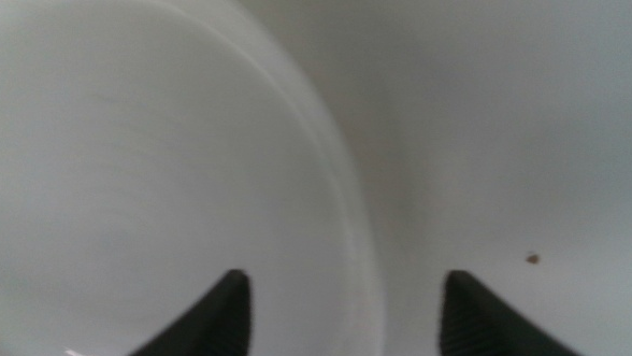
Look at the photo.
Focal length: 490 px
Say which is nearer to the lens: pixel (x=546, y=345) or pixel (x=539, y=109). pixel (x=546, y=345)
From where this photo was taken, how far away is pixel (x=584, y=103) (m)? 0.140
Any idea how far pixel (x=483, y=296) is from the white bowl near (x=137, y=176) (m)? 0.130
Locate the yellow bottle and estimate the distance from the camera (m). not in view
